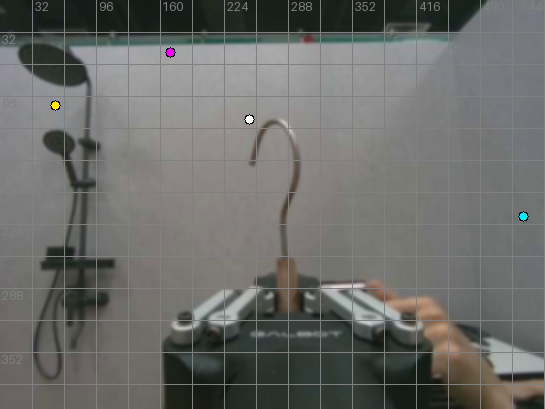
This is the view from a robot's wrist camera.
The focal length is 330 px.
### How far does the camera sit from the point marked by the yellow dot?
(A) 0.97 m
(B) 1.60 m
B

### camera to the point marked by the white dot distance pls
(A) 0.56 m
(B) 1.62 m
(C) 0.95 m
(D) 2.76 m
B

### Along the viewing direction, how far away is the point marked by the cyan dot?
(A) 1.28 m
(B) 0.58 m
A

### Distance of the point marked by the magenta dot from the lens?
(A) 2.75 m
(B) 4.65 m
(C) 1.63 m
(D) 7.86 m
C

